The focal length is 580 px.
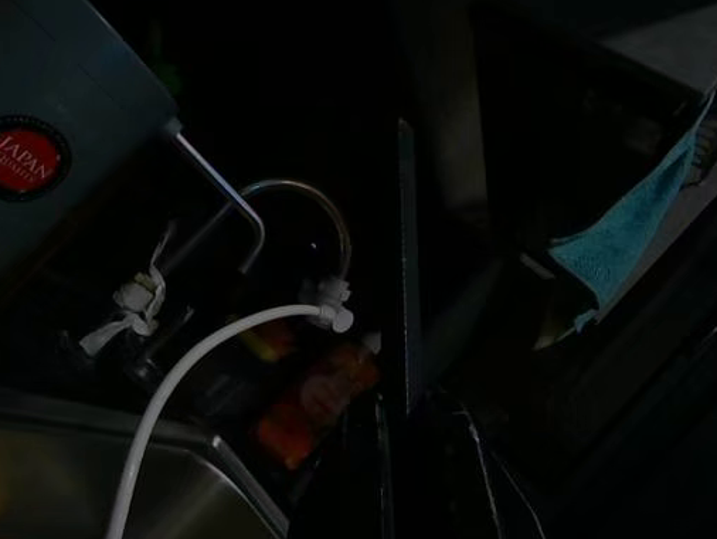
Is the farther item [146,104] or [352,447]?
[146,104]

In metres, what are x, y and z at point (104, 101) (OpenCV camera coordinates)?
(-0.135, -0.089, 0.303)

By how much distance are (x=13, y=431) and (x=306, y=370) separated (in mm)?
421

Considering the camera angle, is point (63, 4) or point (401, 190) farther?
point (63, 4)

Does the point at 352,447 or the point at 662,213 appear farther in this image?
the point at 662,213

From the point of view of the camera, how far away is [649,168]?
1.514 ft

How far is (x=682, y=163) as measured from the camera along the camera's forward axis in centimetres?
43.3

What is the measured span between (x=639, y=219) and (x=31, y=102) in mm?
425

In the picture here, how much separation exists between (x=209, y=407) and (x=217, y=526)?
0.151 m

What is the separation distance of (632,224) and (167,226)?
42.0 cm

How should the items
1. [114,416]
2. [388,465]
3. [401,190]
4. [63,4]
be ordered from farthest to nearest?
[114,416], [63,4], [401,190], [388,465]

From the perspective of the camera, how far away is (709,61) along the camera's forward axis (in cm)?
35.7

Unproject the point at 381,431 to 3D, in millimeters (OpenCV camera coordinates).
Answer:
(4, 25, 85)

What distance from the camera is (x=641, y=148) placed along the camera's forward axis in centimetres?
45.6

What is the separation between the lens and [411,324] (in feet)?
0.351

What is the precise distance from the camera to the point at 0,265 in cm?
31.9

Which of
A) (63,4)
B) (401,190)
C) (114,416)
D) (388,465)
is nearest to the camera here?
(388,465)

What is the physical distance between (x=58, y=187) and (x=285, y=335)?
47.4cm

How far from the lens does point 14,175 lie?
28.8cm

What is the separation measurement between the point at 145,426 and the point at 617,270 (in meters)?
0.390

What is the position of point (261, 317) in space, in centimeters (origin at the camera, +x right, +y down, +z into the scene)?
(-9.0, 4.5, 53.1)

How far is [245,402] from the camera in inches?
31.60

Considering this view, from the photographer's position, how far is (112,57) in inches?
11.61
